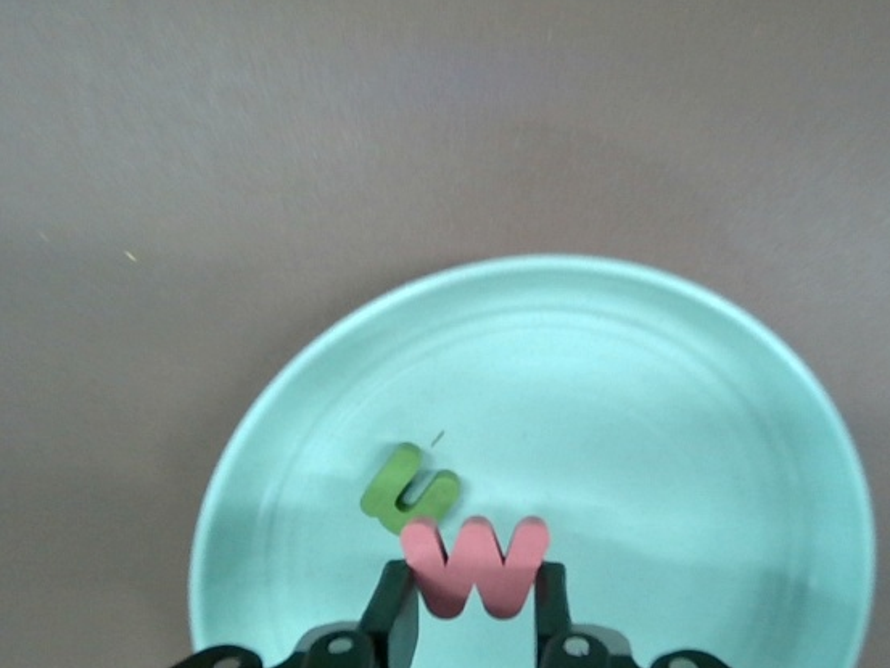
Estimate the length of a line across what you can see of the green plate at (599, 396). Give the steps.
Actual size ≈ 18.3 cm
Opposite edges: (232, 438), (870, 511)
Size in pixels = sqrt((870 - 232)^2 + (511 - 438)^2) = 642 px
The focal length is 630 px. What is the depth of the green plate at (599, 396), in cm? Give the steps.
Distance = focal length * actual size / size in pixels = 630 * 18.3 / 642 = 18.0 cm
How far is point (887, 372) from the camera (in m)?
0.21
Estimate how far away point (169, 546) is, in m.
0.19
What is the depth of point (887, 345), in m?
0.20
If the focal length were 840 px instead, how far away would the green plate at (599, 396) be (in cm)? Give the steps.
Distance = focal length * actual size / size in pixels = 840 * 18.3 / 642 = 23.9 cm
